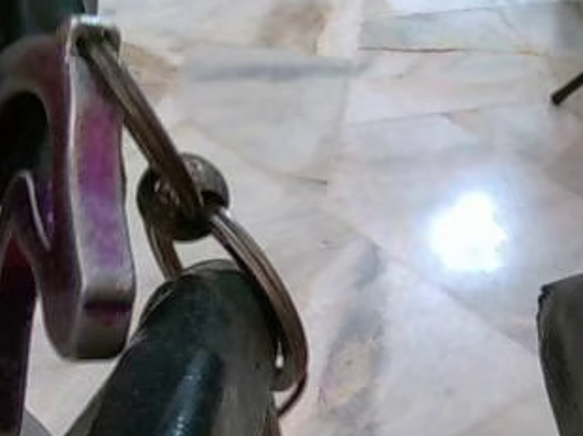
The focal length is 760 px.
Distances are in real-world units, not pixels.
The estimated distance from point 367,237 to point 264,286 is 105.2 cm.
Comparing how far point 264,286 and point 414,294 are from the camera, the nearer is point 264,286.
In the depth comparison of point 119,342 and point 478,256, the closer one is point 119,342.
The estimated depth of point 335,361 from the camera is 100.3 cm.
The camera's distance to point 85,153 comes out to 8.7 cm.
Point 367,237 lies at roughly 114.9 cm from the camera.
